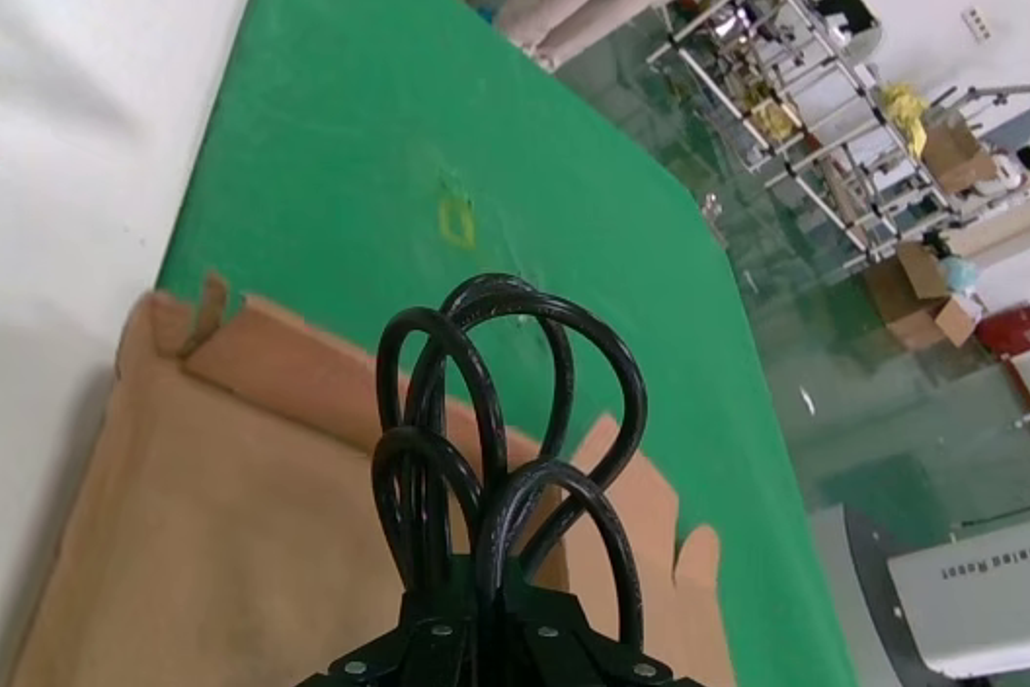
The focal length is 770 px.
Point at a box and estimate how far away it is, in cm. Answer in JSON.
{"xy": [908, 289], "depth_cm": 479.3}
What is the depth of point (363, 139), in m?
0.488
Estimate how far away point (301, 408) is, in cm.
33.1
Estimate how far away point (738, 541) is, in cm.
57.0
